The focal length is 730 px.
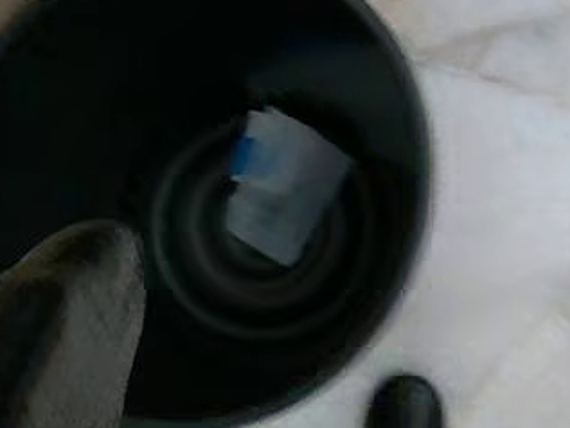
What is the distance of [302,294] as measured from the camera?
654mm

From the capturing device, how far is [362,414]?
2.126 ft

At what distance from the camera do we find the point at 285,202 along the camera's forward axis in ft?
2.169

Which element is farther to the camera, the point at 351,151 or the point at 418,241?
the point at 351,151

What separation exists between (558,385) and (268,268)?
27.0 cm

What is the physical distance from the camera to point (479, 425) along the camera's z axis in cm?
63.3

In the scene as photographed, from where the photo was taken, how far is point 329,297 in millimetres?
647

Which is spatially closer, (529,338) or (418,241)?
(418,241)

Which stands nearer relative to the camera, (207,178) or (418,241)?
(418,241)

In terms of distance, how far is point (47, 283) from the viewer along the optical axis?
75mm

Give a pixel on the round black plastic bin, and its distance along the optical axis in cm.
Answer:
(2, 115), 44.4 cm

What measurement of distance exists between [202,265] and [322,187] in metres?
0.130

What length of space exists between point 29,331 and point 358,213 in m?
0.599

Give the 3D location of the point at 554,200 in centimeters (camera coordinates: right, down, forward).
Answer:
(23.5, -1.2, 63.7)

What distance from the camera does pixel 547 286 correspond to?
0.632 metres

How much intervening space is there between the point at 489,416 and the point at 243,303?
235 mm

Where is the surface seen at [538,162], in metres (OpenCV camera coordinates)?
(0.222, -0.045, 0.641)

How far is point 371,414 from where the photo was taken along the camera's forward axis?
64.1 centimetres
